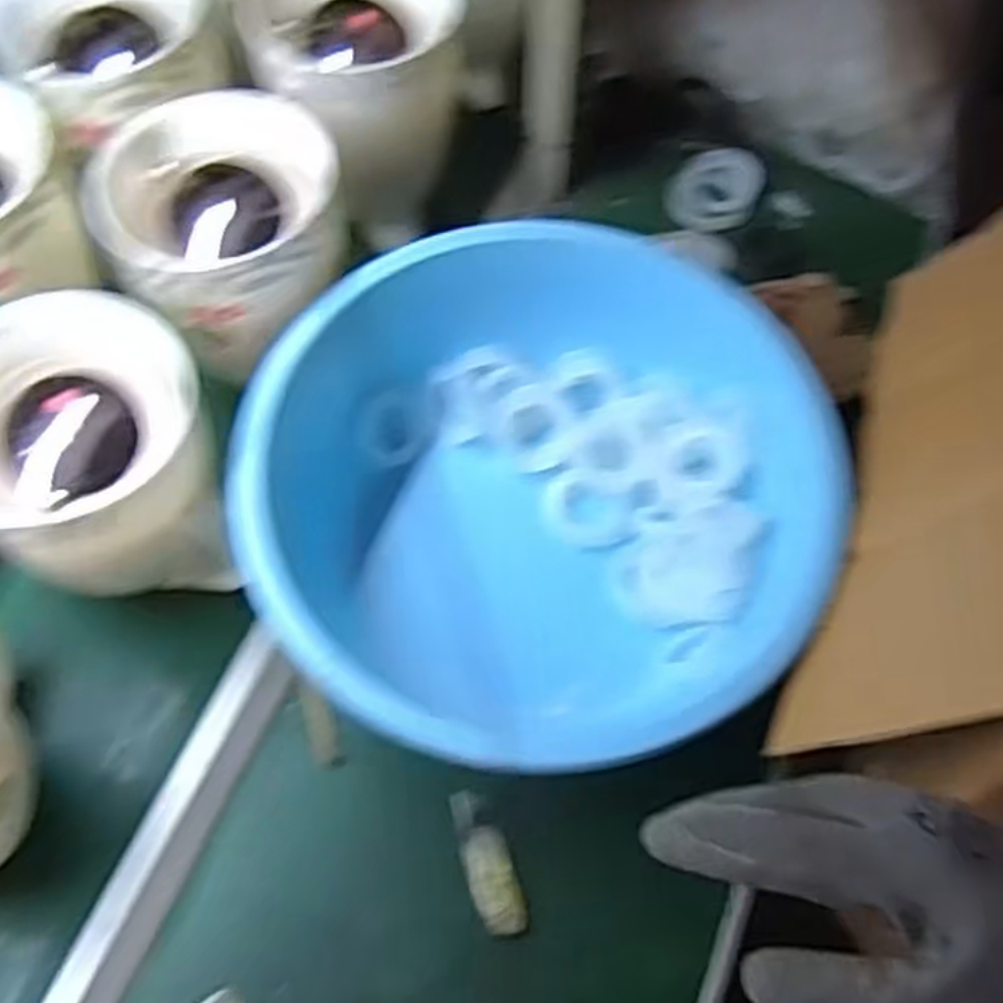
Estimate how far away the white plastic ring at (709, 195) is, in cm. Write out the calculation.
Endpoints: (665, 189), (765, 189)
Actual size ≈ 8.9 cm
Apparent size = 765 − 665 = 100 px
Focal length ≈ 1050 px
Distance = focal length × actual size / apparent size = 1050 × 8.9 / 100 = 93.5 cm
